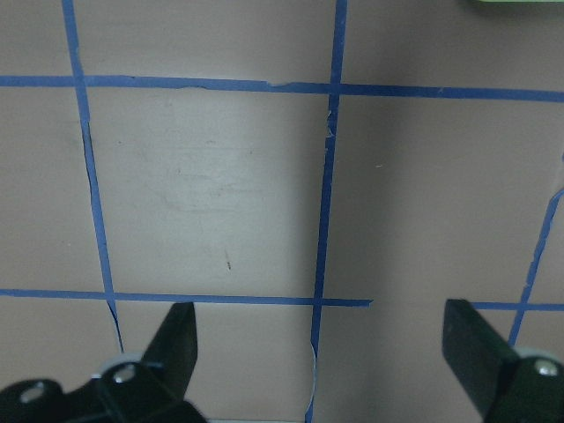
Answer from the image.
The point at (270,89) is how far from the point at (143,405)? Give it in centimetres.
33.9

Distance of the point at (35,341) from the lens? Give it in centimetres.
49.7

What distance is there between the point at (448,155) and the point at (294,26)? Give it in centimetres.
19.4

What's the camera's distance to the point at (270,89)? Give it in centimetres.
38.6

